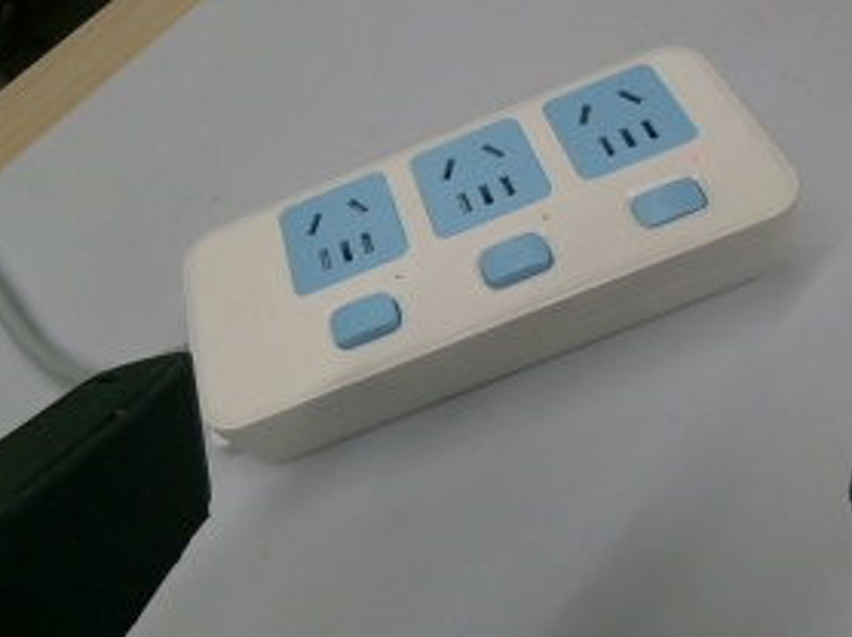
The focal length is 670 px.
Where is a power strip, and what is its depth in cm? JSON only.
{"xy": [568, 218], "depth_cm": 17.7}
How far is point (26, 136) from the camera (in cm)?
30.1
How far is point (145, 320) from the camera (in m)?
0.230
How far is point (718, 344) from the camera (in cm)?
18.3
